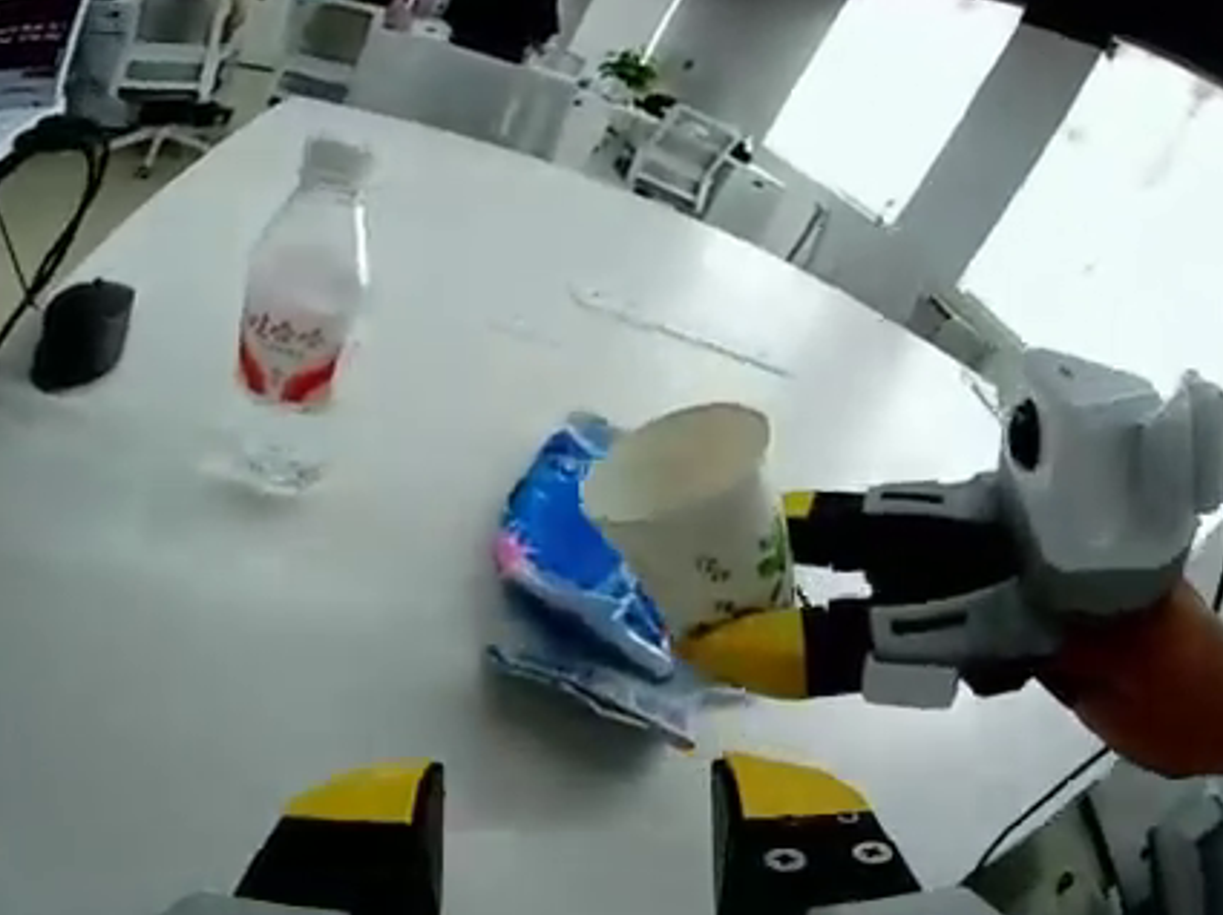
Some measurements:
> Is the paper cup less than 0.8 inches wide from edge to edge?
nope
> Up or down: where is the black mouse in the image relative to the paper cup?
up
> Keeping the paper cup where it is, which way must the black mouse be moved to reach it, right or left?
right
